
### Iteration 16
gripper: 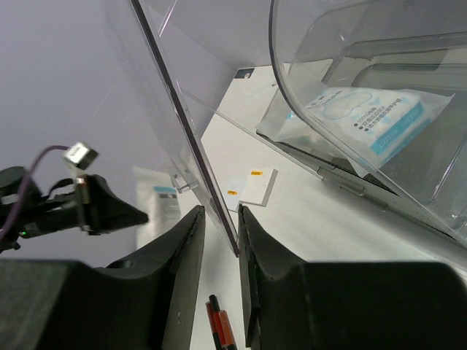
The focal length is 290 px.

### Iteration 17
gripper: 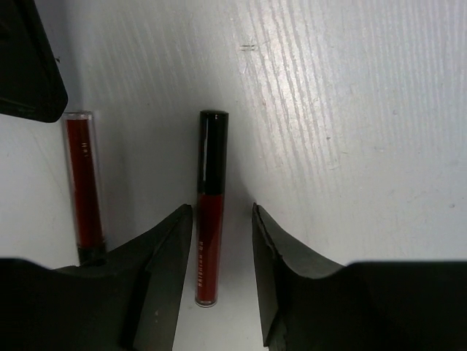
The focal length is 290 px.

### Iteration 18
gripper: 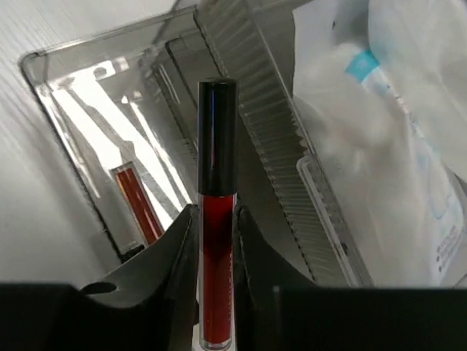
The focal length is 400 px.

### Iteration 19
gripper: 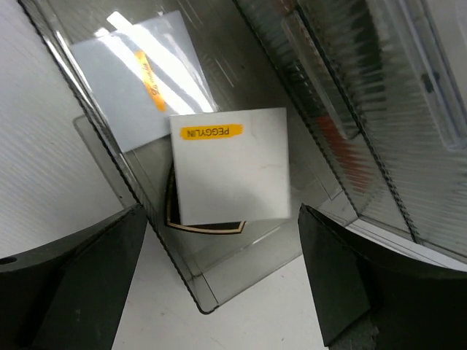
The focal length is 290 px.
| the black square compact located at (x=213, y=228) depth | 22 centimetres |
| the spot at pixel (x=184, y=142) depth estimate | 19 centimetres |
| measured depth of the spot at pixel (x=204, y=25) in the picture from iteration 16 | 76 centimetres |
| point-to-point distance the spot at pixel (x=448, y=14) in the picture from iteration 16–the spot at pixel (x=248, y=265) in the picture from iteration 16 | 42 centimetres |
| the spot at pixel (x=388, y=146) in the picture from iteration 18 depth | 18 centimetres |
